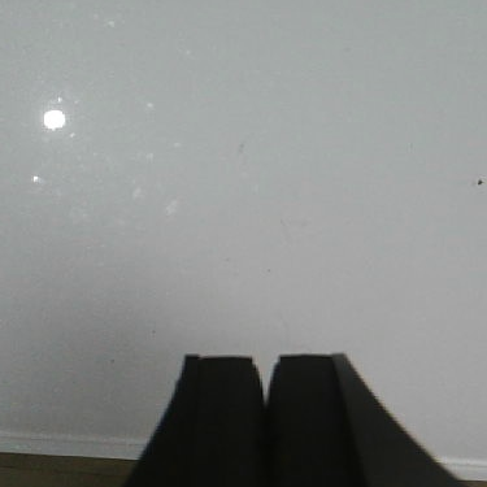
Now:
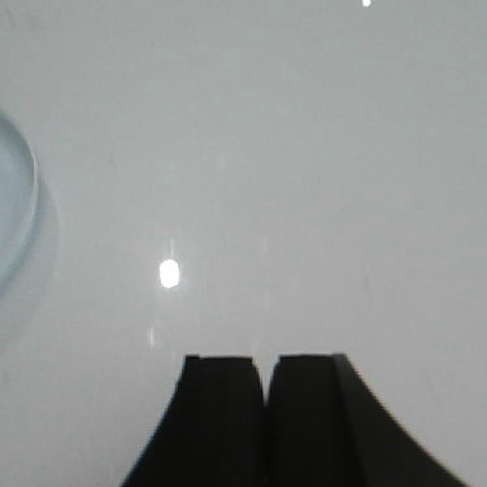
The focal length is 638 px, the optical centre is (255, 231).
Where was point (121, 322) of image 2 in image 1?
[7, 177]
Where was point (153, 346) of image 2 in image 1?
[39, 201]
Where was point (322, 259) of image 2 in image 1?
[203, 133]
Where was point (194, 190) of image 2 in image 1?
[83, 54]
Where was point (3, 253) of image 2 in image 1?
out of view
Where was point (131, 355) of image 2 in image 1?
[17, 208]
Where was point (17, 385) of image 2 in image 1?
out of view
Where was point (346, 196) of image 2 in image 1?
[229, 76]
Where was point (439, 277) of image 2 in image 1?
[303, 158]
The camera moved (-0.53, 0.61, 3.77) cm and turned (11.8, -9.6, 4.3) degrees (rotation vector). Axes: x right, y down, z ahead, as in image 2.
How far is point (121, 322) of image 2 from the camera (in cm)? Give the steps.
Match in image 1: (7, 177)
Lens distortion: small
With the camera's turn undone = (7, 177) rotated by (-11.8, 9.6, -4.3) degrees = (124, 323)
Shift in x = 124 − 121 = 3 px, too small to triangulate
Estimated depth ≈ 35.4 cm
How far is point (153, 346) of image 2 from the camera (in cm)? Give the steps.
Match in image 1: (39, 201)
Lens distortion: small
With the camera's turn undone = (39, 201) rotated by (-11.8, 9.6, -4.3) degrees = (154, 344)
Shift in y = 344 − 346 = -2 px, too small to triangulate
Estimated depth ≈ 34.5 cm
